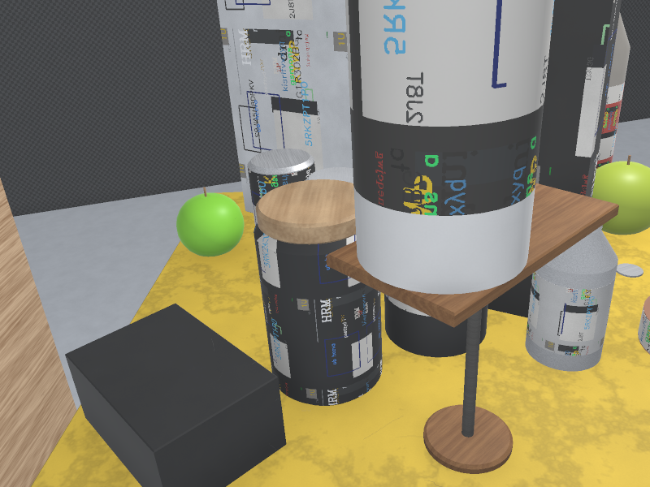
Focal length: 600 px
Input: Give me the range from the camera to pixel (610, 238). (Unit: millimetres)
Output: That's 657mm.
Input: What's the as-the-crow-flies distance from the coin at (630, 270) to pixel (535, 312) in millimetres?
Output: Roughly 184mm in a straight line.
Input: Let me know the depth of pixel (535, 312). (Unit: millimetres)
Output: That's 470mm.
